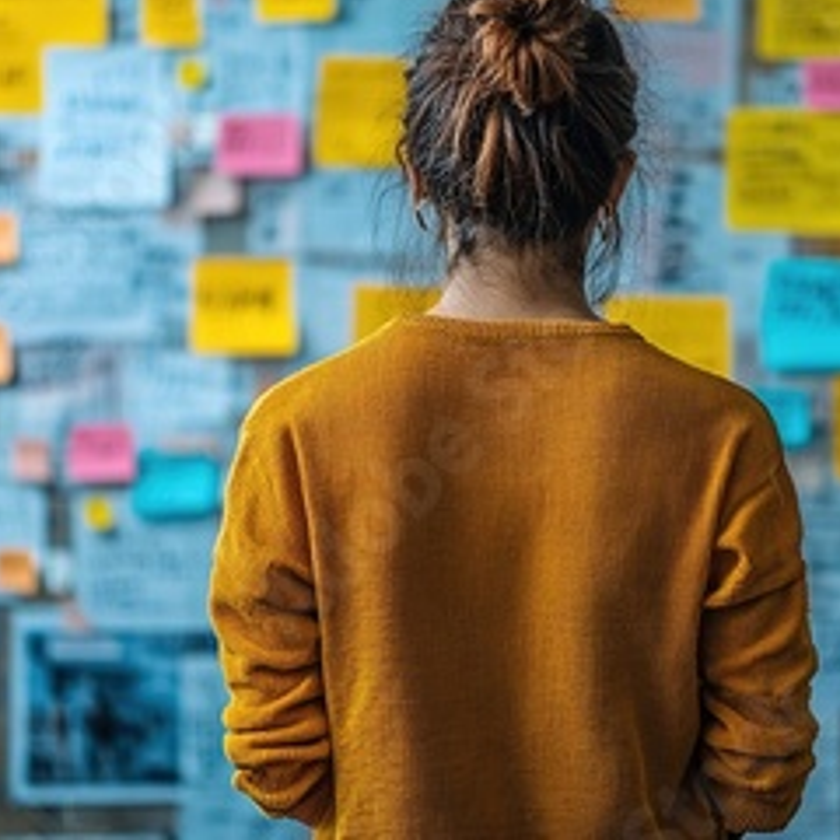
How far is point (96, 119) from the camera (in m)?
2.945
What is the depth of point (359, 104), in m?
2.951
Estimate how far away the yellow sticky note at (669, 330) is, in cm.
299.8
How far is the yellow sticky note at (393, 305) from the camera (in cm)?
297.1
